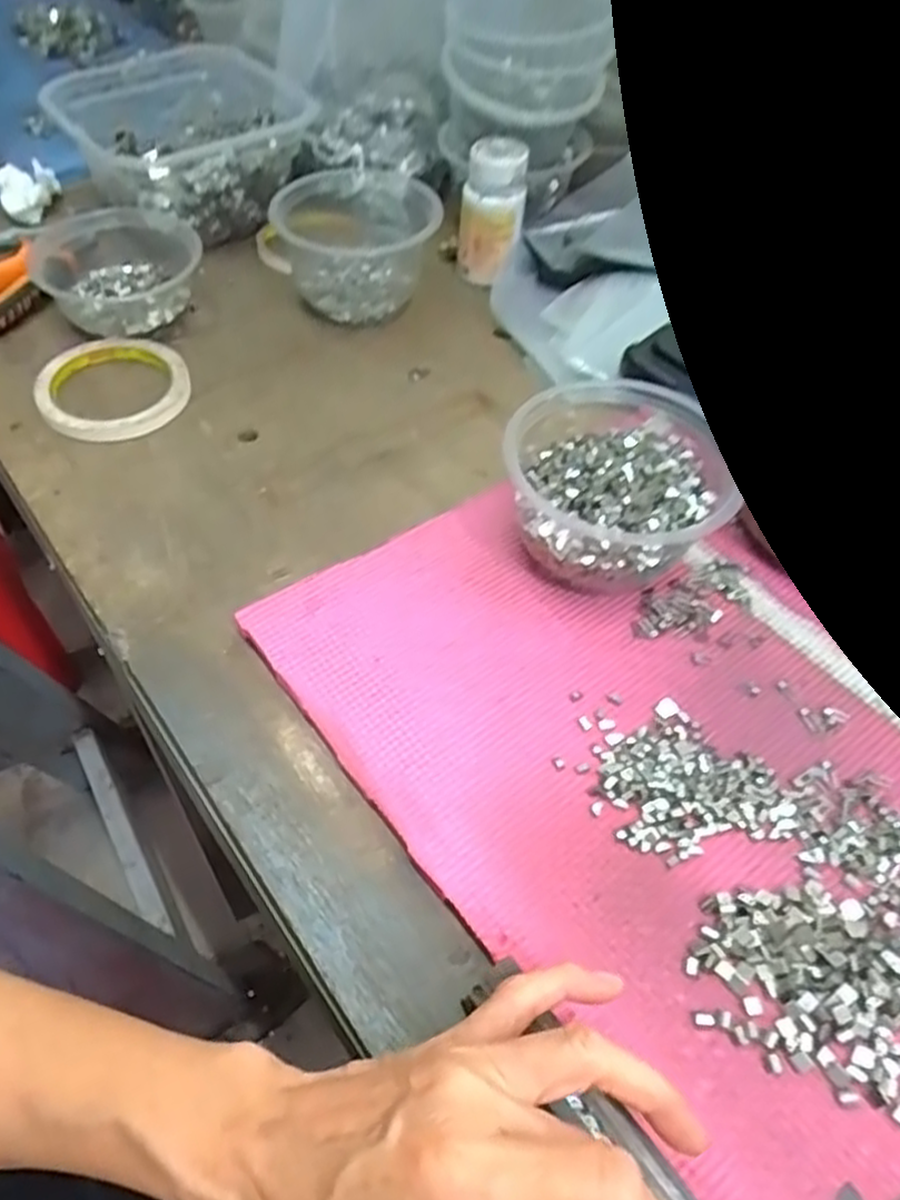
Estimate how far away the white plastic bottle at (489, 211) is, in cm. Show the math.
Endpoints: (499, 136), (486, 286)
Physical size ≈ 10.9 cm
Apparent size = √((499 - 486)² + (286 - 136)²) = 151 px
Focal length ≈ 780 px
Distance = focal length · physical size / apparent size = 780 · 10.9 / 151 = 56.3 cm
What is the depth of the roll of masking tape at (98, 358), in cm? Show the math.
Endpoints: (33, 391), (191, 391)
Physical size ≈ 10.5 cm
Apparent size = 191 - 33 = 158 px
Distance = focal length · physical size / apparent size = 780 · 10.5 / 158 = 51.8 cm
